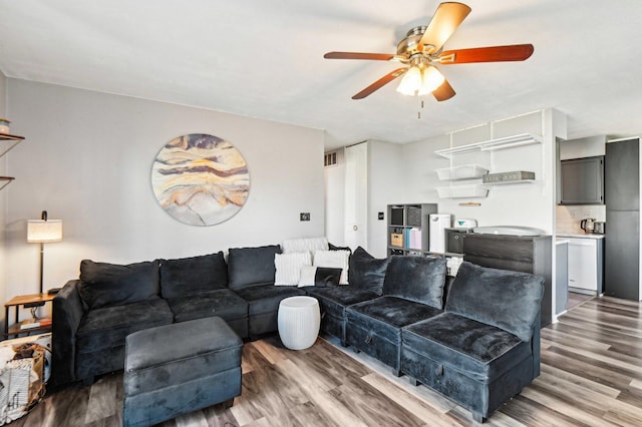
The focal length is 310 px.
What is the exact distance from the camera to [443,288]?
286 cm

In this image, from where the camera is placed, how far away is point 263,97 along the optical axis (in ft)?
11.0

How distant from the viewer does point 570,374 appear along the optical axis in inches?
100

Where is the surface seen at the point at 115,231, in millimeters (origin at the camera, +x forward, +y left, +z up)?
(3248, 2167, -185)

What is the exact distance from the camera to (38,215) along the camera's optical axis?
290cm

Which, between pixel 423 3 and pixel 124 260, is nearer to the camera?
pixel 423 3

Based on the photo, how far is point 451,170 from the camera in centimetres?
451

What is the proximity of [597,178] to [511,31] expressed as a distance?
13.9 ft

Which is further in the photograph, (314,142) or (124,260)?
(314,142)

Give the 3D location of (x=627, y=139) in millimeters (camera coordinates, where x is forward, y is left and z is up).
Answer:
(4633, -4617, 1111)

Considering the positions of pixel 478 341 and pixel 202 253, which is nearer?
pixel 478 341

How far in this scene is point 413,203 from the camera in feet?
16.6

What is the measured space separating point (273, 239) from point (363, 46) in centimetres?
273

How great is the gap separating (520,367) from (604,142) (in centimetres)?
467

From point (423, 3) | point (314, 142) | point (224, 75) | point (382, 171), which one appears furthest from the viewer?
point (382, 171)

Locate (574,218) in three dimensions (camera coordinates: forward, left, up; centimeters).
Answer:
(547, -450, -8)

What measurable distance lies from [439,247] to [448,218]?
18.4 inches

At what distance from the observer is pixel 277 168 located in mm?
4305

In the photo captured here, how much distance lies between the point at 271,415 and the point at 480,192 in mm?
3821

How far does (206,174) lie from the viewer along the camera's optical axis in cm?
372

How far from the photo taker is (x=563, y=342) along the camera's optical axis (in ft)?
10.4

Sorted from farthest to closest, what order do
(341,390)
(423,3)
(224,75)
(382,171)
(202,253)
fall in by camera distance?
(382,171), (202,253), (224,75), (341,390), (423,3)

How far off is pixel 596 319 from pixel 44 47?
6.28 m
